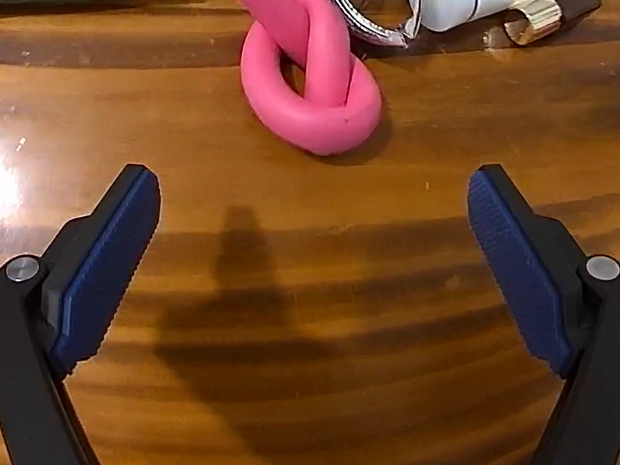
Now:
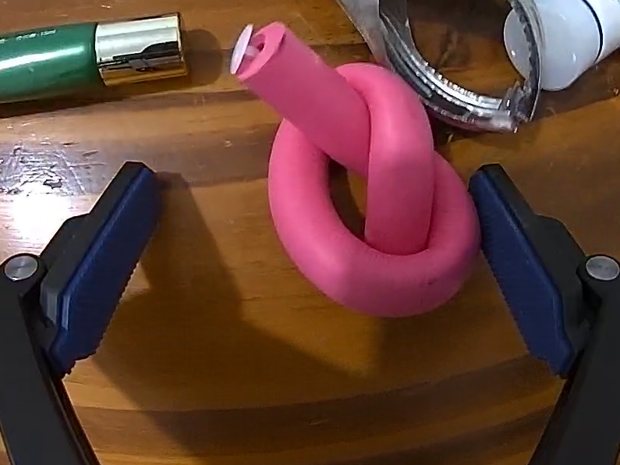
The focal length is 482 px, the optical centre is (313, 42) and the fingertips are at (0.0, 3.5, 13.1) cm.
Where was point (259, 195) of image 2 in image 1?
[231, 75]
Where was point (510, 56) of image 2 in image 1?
[411, 7]
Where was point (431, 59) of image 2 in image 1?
[356, 3]
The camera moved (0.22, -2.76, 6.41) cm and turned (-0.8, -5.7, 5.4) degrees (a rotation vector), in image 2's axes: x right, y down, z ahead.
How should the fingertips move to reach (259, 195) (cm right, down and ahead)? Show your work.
In image 1: (231, 75)
Lens distortion: small
With the camera's turn undone = (231, 75) rotated by (0.8, 5.7, -5.4) degrees = (283, 73)
Parallax in y = 73 − 195 = -122 px
Pixels from centre = 73 − 42 = 31 px
Depth = (focal length × move down − pixels from centre × move ahead) ÷ parallax = (482 × (-2.76) − 31 × 6.41) ÷ (-122) = (-1330.32 − 198.71) ÷ (-122) = -1529.03 ÷ (-122) = 12.5 cm
Right of the camera ≈ -1.5 cm
Down from the camera ≈ 4.1 cm
From the fingertips = (right, down, depth) − fingertips = (-1.5, 4.1, 12.5) − (0.0, 3.5, 13.1) = (-1.5, 0.6, -0.6) cm
Between the fingers? yes
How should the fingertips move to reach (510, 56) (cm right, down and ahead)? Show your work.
In image 1: (411, 7)
Lens distortion: small
With the camera's turn undone = (411, 7) rotated by (0.8, 5.7, -5.4) degrees = (458, -12)
Parallax in y = -12 − 56 = -68 px
Pixels from centre = -12 − 42 = -54 px
Depth = (focal length × move down − pixels from centre × move ahead) ÷ parallax = (482 × (-2.76) − (-54) × 6.41) ÷ (-68) = (-1330.32 − (-346.14)) ÷ (-68) = -984.18 ÷ (-68) = 14.5 cm
Right of the camera ≈ 6.3 cm
Down from the camera ≈ 0.5 cm
From the fingertips = (right, down, depth) − fingertips = (6.3, 0.5, 14.5) − (0.0, 3.5, 13.1) = (6.3, -3.0, 1.4) cm
Between the fingers? no
